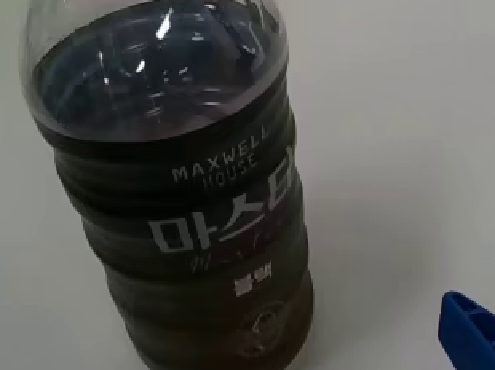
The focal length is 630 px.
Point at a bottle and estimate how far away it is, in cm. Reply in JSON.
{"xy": [158, 80], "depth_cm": 13.9}
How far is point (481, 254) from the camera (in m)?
0.24
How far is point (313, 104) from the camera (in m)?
0.33
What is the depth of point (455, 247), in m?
0.25
